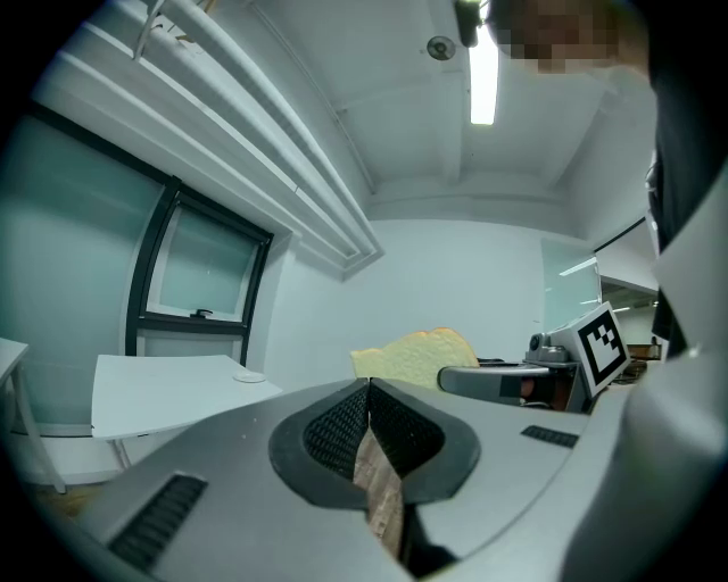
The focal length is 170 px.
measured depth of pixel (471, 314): 62.0 in.
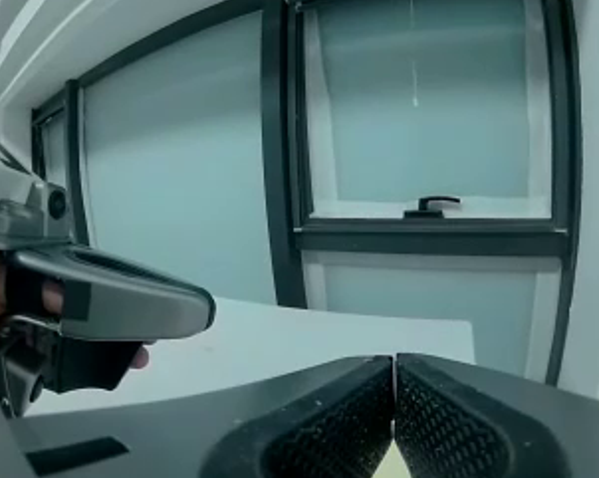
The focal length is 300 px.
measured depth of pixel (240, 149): 44.3 in.
